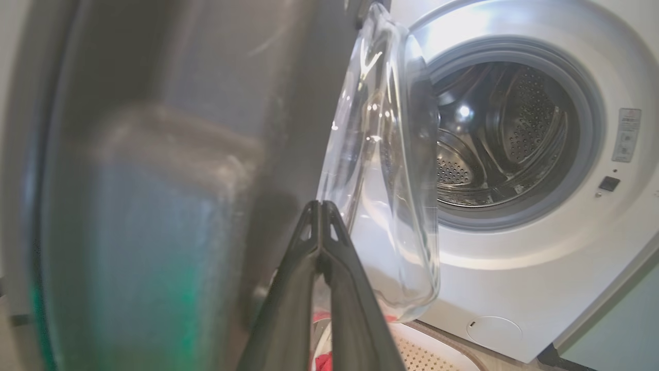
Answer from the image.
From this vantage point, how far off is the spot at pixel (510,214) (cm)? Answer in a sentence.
The spot at pixel (510,214) has a depth from the camera of 46.2 centimeters.
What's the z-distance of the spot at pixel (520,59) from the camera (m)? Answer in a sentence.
The range from the camera to the spot at pixel (520,59) is 0.365 meters.
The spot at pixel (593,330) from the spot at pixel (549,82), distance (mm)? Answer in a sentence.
As the crow flies, the spot at pixel (593,330) to the spot at pixel (549,82) is 505 millimeters.
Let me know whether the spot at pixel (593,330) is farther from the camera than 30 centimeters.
Yes.
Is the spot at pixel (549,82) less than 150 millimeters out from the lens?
No.
